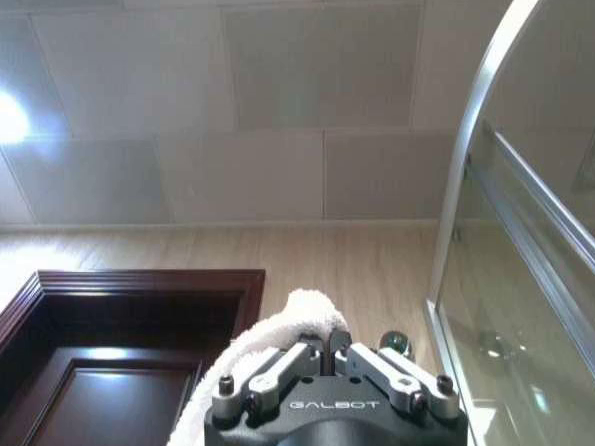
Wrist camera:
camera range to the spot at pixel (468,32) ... 35.6 inches
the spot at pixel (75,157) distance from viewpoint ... 46.6 inches
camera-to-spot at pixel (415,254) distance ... 42.1 inches
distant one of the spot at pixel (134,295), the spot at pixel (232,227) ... the spot at pixel (232,227)
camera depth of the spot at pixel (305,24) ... 36.8 inches
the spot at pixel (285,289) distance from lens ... 39.9 inches
